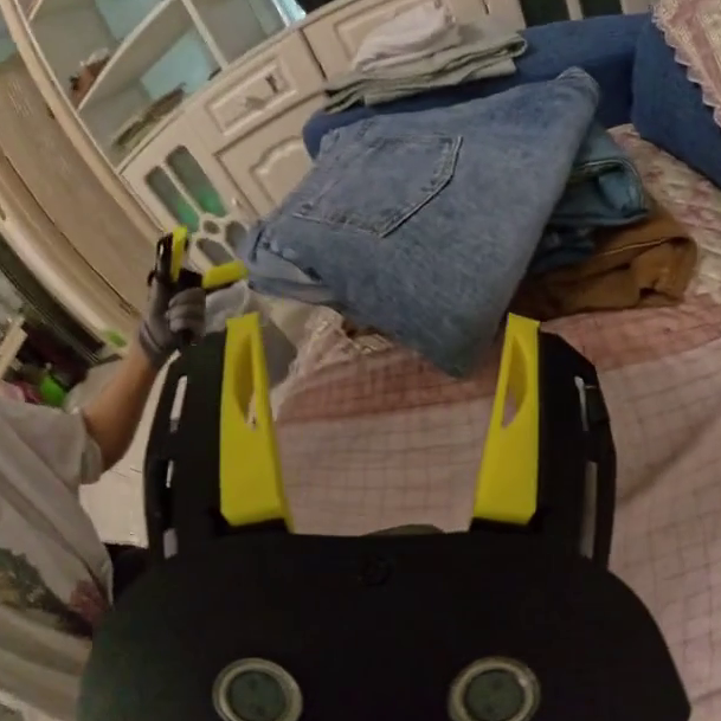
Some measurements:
Question: How far from the camera would you say the spot at pixel (101, 364) is? I need it in meters. Tell me briefly.
Answer: 3.345 m, roughly.

Question: does the spot at pixel (633, 454) sit closer to the lens than the spot at pixel (322, 509) does
Reply YES or NO.
Answer: YES

Question: For this image, determine the depth of the spot at pixel (231, 116). I need it in meters. Tell me briefly.
Answer: Estimated at 1.183 m.

Question: Determine whether the spot at pixel (619, 545) is located at a distance greater than 0.5 m from the camera. Reply YES or NO.
Answer: NO

Question: Which is more close to camera, the spot at pixel (394, 463) or the spot at pixel (263, 84)? Tell me briefly.
Answer: Looks like the spot at pixel (394, 463).

Question: Checking: how far is the spot at pixel (394, 463) from the spot at pixel (322, 509)? I need it in meters. Tell me briefly.
Answer: roughly 0.110 m

